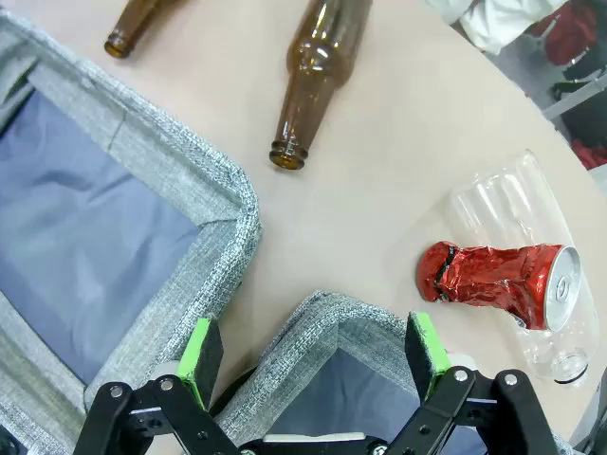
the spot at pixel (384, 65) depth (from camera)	29.0 centimetres
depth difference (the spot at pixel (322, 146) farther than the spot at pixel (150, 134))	7.9 centimetres
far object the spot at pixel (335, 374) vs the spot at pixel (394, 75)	The spot at pixel (394, 75)
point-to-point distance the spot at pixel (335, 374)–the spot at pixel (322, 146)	17.8 centimetres
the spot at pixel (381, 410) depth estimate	24.1 centimetres
